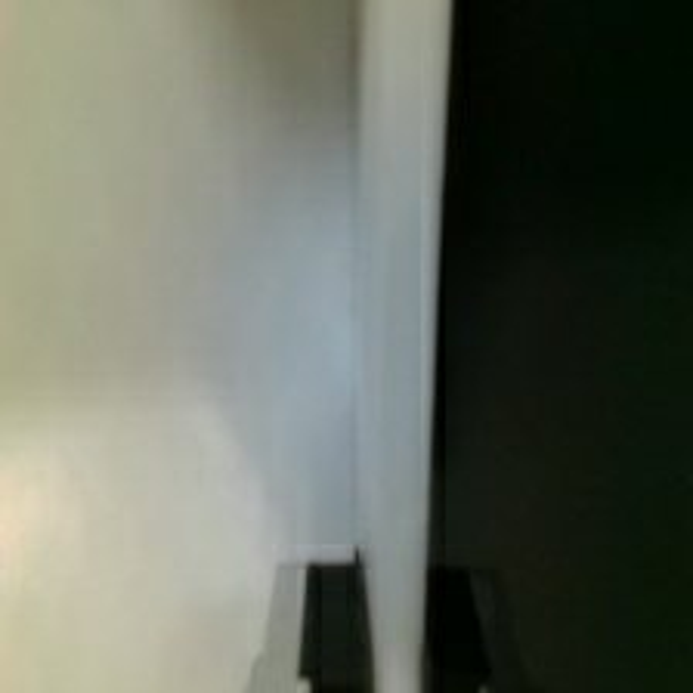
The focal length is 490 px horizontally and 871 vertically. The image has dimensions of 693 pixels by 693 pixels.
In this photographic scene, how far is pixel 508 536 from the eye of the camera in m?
0.110

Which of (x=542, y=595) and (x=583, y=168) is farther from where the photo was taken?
(x=542, y=595)

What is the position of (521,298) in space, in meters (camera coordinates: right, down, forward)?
(0.033, -0.005, 0.095)

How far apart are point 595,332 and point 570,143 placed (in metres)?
0.022

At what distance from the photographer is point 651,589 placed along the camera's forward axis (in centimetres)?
11.1

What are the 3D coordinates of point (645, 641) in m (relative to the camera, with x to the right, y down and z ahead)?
(0.069, 0.040, 0.114)

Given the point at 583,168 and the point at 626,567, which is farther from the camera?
the point at 626,567

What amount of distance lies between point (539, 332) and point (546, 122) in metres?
0.022

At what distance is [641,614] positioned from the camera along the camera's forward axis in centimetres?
11.2

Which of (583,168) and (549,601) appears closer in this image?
(583,168)

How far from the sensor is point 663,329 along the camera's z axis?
0.316 feet

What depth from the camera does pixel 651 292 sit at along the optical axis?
9.4cm

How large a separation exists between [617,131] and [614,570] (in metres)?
0.055

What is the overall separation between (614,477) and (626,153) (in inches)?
1.52

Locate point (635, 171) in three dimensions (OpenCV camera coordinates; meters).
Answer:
(0.051, -0.017, 0.089)

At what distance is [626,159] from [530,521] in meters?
0.045

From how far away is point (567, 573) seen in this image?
0.351 feet

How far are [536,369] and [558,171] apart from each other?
0.85 inches

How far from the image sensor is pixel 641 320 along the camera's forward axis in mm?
95

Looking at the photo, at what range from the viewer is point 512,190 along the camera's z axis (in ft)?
0.320

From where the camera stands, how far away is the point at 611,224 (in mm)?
90
